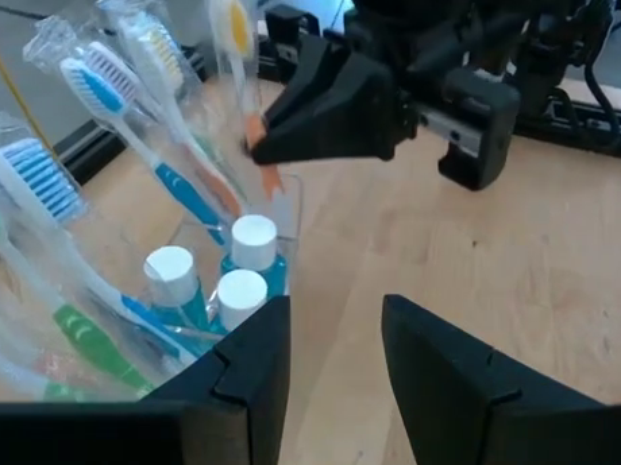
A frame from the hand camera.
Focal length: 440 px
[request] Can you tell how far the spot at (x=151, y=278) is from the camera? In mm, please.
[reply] 193
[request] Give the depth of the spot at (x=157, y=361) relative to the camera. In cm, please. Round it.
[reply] 17
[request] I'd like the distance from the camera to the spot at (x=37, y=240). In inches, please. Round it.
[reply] 5
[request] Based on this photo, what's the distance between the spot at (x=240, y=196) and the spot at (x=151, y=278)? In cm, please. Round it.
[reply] 8
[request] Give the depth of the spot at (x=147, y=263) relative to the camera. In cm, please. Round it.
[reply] 20
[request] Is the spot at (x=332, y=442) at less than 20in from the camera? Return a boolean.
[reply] True
